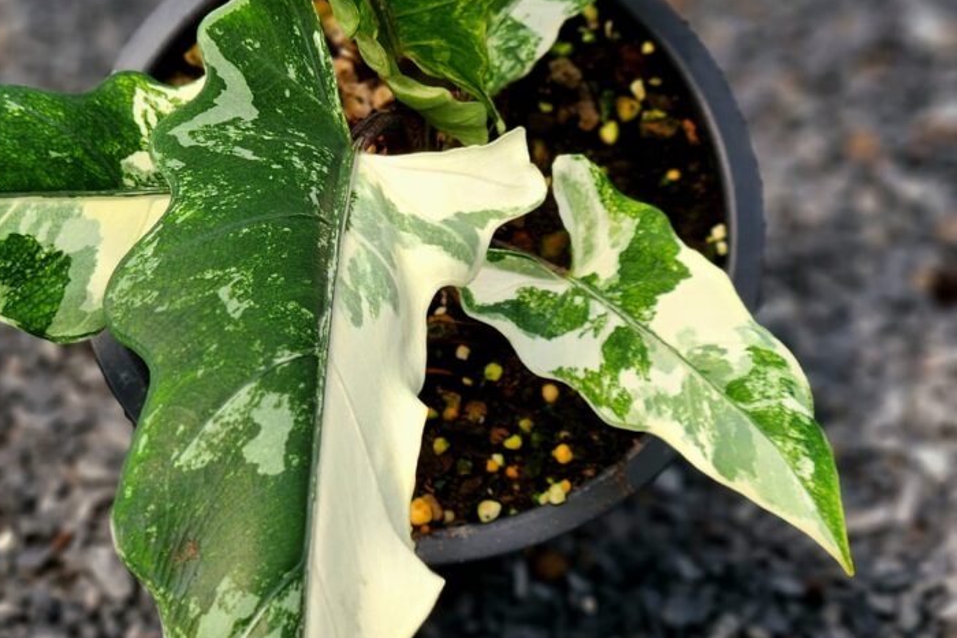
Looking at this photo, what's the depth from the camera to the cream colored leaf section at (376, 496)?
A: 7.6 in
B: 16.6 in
B
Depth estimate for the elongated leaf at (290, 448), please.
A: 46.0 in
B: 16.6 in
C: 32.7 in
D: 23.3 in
B
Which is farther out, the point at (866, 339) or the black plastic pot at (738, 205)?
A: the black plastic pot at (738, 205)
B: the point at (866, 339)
B
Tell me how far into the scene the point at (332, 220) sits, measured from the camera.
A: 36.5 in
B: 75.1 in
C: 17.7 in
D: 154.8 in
C
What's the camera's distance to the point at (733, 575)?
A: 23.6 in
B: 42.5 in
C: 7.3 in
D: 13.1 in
A
